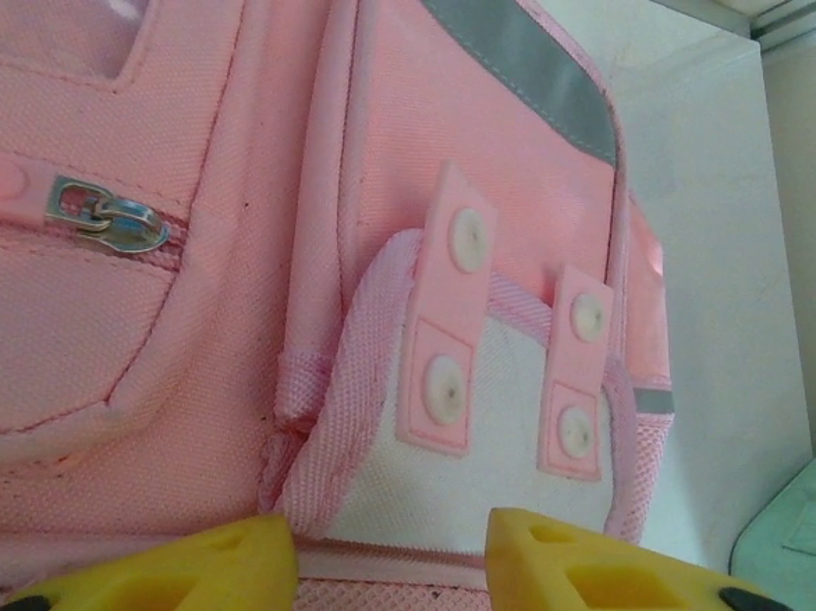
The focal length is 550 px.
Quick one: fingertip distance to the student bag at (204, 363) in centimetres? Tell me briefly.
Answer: Roughly 4.2 cm.
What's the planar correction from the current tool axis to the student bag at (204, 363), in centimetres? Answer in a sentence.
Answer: You'd move 3.0 cm to the left and 2.7 cm up.
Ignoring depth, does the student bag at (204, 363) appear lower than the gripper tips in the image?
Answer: No.
